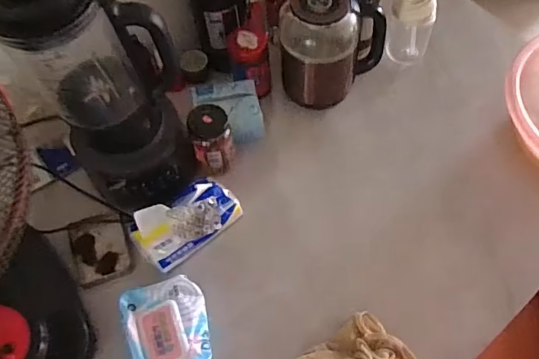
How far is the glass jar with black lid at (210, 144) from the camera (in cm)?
78.7
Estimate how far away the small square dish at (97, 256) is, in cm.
76.7
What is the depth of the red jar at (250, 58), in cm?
87.9
